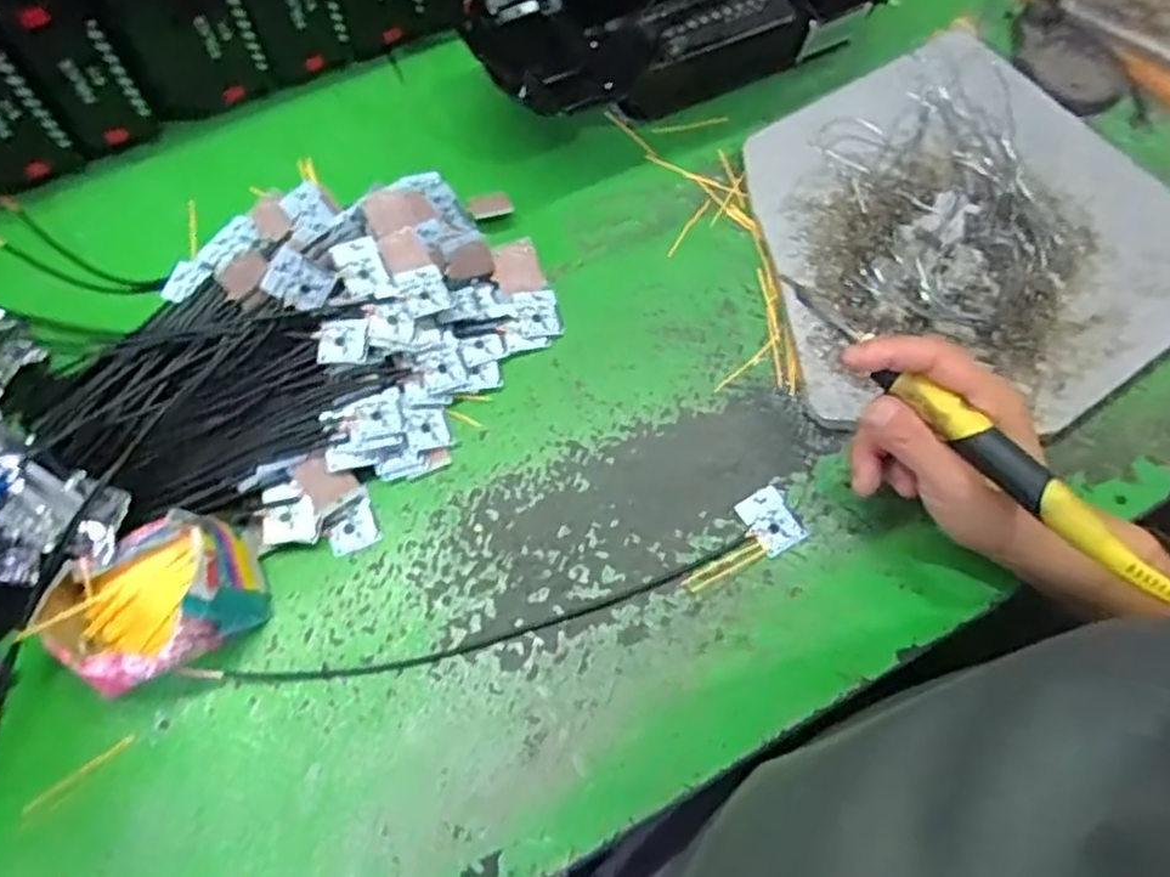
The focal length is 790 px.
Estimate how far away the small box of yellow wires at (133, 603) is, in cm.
37.1
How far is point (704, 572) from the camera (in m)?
0.386
